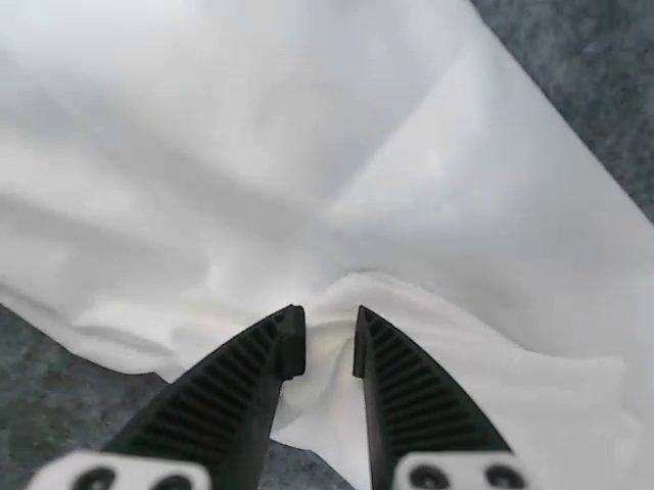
Q: distance from camera to point (467, 175)? I need it in centimeters. Roughly is fine. Write numbers in words.
A: thirteen centimetres
Q: How far is point (362, 123) away from point (634, 175)? I need it in centimeters. Roughly is fine. Write numbers in words.
A: eight centimetres
Q: For this image, determine the depth of point (338, 403). I need it in centimeters. Roughly is fine. Write numbers in words.
A: fourteen centimetres
Q: Depth reading at point (577, 221)? I need it in centimeters. Roughly is fine. Write numbers in words.
A: thirteen centimetres
Q: If I'm looking through this camera, how far away is point (362, 123)? I need it in centimeters. Roughly is fine. Write numbers in words.
A: twelve centimetres
Q: Depth of point (634, 175) from the viewer? I need it in centimeters. Roughly is fine. Write numbers in words.
A: fourteen centimetres
Q: Distance from point (377, 164) to point (338, 403)? I need it in centimeters. Roughly is fine. Write numbers in words.
A: seven centimetres
Q: Distance of point (467, 175) relative to point (577, 221)? I need it in centimeters. Roughly is fine. Write numbers in words.
A: four centimetres
